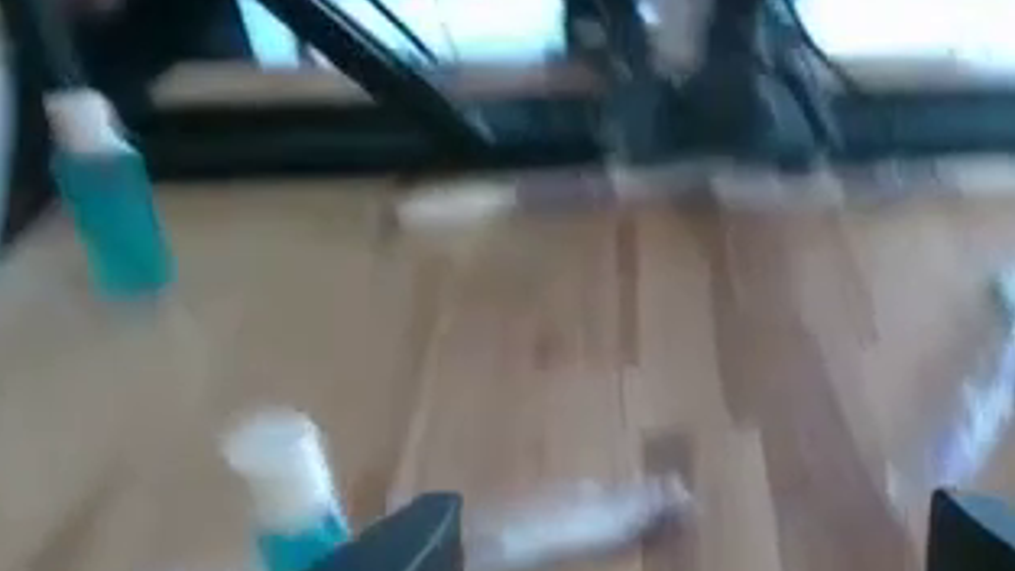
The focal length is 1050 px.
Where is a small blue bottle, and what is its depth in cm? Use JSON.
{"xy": [98, 170], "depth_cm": 44.5}
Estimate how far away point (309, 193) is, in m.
0.55
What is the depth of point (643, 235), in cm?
50.0
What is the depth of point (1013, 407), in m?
0.38
